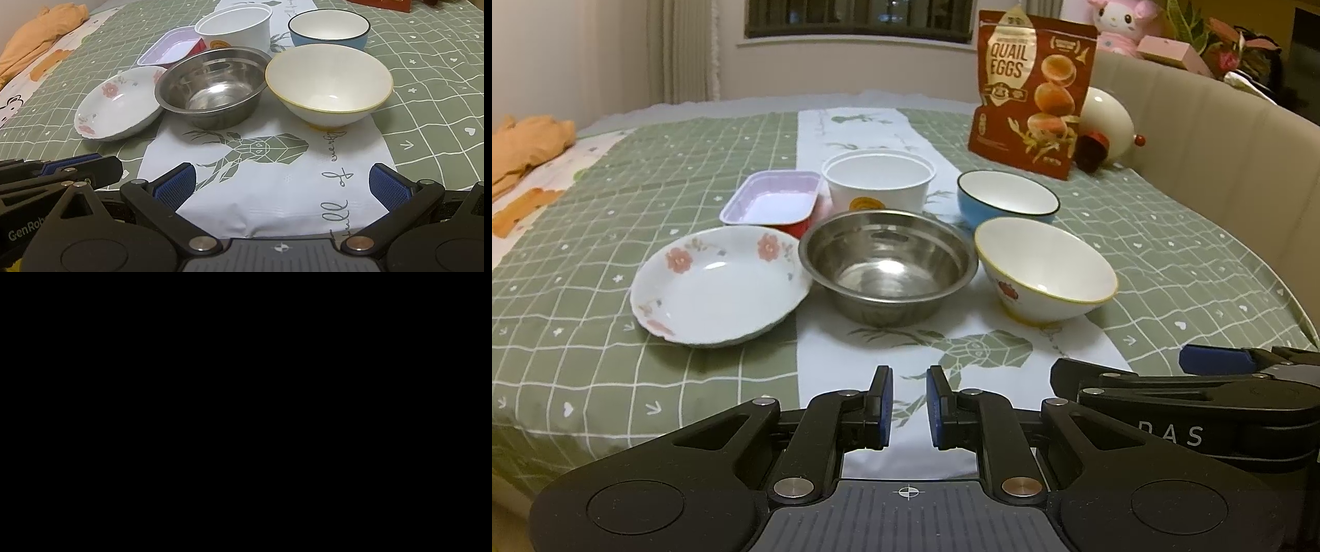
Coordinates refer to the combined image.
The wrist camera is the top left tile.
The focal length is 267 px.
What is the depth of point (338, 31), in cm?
48.3
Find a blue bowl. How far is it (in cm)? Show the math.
Position in the image: (328, 29)
Endpoints: (287, 26), (370, 31)
Apparent size = sqrt((370 - 287)^2 + (31 - 26)^2) = 83 px
Physical size ≈ 14.2 cm
Distance from the camera = focal length * physical size / apparent size = 267 * 14.2 / 83 = 45.7 cm
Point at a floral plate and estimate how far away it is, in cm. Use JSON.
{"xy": [118, 104], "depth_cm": 41.7}
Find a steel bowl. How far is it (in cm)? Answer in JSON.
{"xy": [214, 86], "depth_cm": 41.4}
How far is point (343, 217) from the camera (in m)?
0.230
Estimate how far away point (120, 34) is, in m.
0.741
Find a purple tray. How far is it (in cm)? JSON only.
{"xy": [171, 47], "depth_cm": 58.0}
